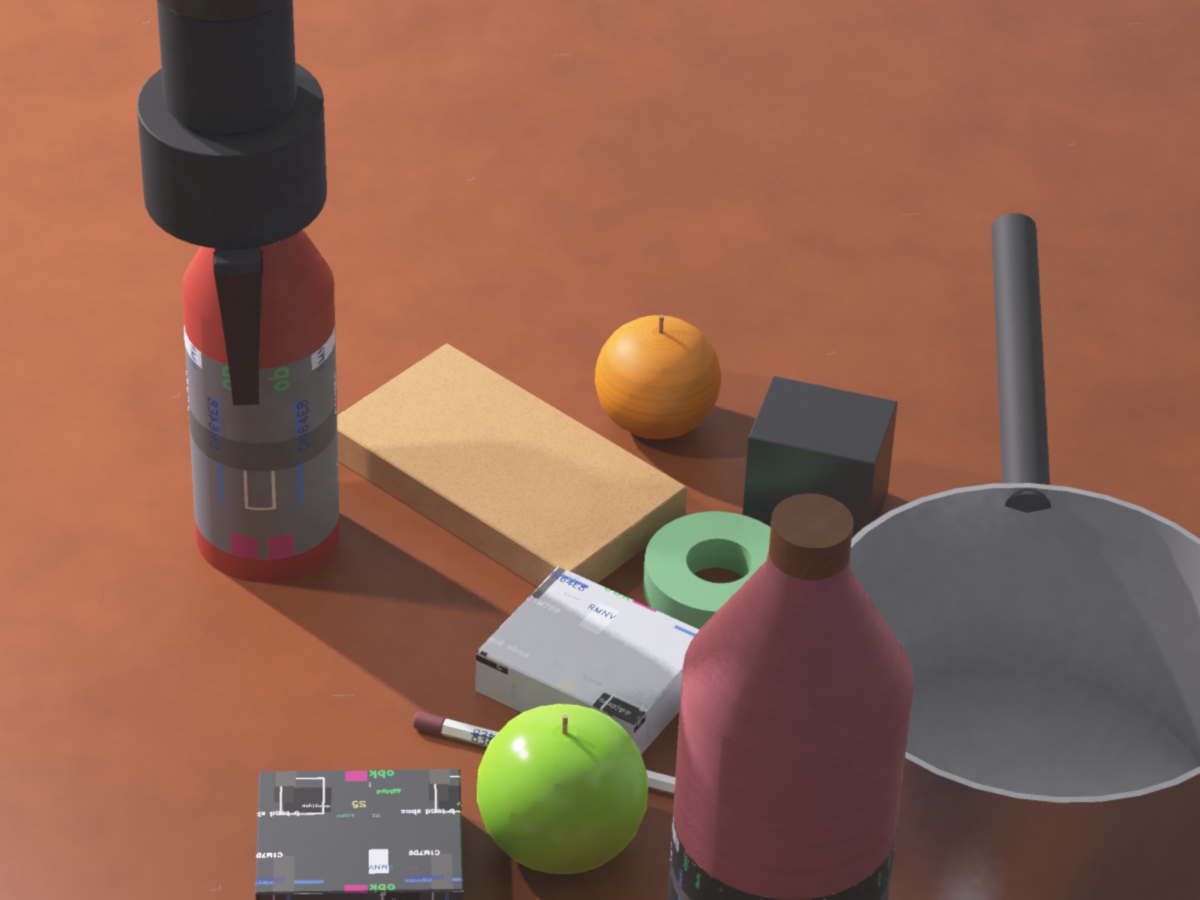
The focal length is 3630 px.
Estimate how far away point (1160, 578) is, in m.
1.644
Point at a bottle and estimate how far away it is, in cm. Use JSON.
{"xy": [792, 728], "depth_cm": 134.0}
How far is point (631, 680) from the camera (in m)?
1.665
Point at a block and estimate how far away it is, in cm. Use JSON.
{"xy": [819, 449], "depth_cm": 174.2}
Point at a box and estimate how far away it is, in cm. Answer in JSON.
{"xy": [588, 656], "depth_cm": 167.6}
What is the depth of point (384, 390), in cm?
182.6
